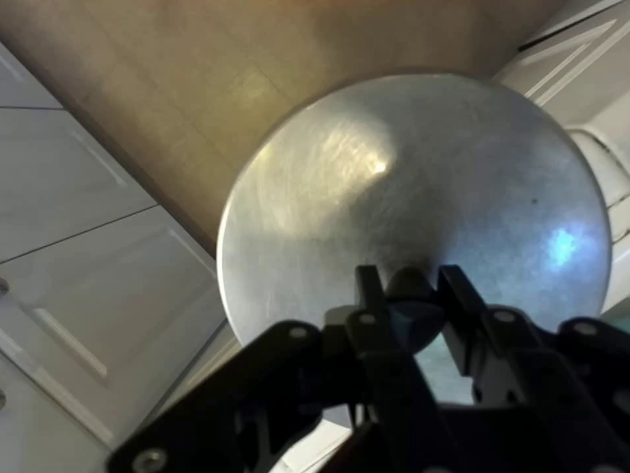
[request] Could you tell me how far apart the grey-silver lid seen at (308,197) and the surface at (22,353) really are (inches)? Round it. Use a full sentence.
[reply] The 3D distance between the grey-silver lid seen at (308,197) and the surface at (22,353) comes to 23 inches.
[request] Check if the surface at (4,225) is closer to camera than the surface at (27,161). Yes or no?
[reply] yes
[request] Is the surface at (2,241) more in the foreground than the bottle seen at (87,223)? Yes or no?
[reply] This image doesn't seem to have a bottle in it.
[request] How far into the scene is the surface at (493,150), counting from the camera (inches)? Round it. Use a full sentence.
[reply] From the viewpoint of this photo, the surface at (493,150) is 7 inches away.
